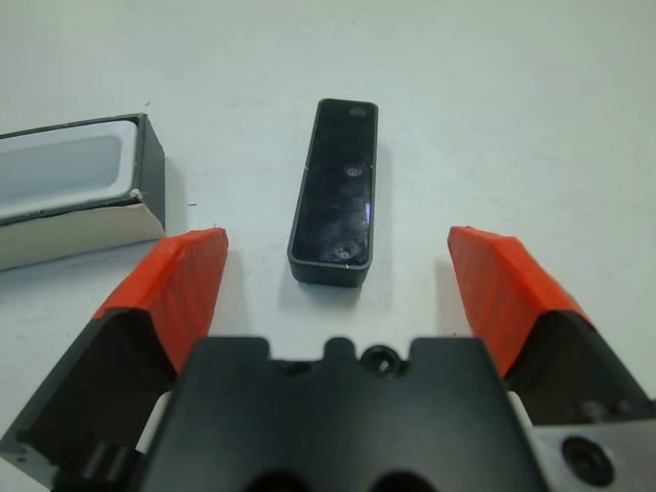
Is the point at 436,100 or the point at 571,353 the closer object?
the point at 571,353

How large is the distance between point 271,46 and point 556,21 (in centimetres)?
22.3

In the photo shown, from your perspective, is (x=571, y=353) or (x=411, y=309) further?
(x=411, y=309)

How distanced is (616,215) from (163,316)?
178mm

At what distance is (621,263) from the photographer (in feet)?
0.392

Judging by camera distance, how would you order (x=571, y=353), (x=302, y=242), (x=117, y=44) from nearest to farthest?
(x=571, y=353)
(x=302, y=242)
(x=117, y=44)

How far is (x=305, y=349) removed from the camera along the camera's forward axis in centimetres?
9.8

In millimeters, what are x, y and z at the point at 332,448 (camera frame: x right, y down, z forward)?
(1, 28, 42)

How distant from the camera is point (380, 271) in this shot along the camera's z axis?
0.115m

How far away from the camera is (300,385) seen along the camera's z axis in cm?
5.0

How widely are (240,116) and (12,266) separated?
0.365 ft

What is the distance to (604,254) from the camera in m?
0.122

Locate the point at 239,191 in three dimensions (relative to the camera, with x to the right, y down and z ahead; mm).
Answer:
(-37, -23, 134)

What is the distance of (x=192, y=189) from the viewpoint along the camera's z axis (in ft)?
0.441

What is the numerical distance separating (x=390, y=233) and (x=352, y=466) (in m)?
0.094

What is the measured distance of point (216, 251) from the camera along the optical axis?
0.356ft

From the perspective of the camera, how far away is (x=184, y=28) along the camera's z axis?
215 millimetres

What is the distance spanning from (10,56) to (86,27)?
0.050 metres

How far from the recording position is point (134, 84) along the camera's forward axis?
177 millimetres

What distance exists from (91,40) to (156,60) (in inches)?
2.21

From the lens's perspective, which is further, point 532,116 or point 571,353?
point 532,116

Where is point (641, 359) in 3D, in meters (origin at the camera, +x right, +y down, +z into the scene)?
(0.105, 0.038, 0.098)

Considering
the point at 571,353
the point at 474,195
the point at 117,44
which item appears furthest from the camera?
the point at 117,44
